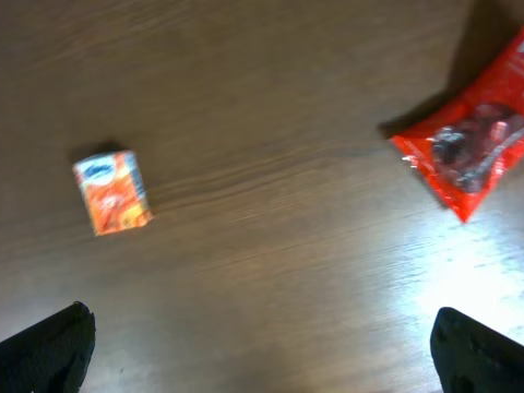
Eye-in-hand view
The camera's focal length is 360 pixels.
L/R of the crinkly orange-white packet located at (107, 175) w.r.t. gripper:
left
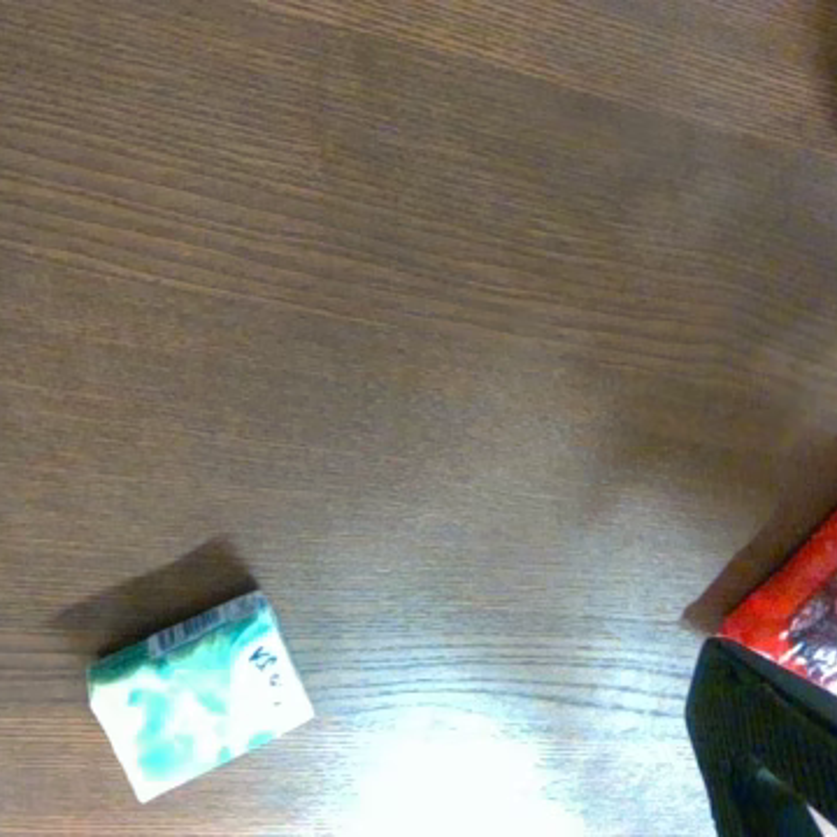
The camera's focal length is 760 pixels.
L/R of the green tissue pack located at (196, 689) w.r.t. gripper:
left
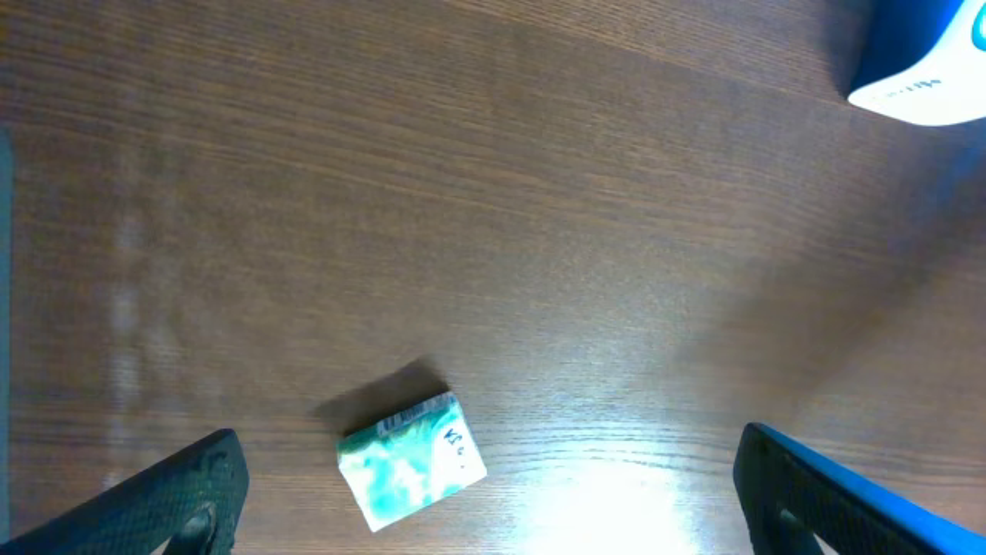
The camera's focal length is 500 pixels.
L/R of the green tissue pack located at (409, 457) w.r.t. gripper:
left
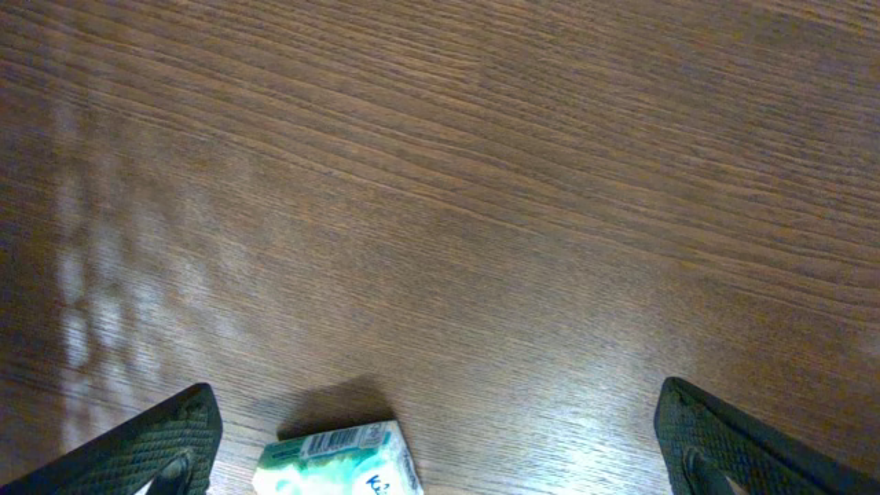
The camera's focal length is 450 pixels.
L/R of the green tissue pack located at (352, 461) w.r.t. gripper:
left
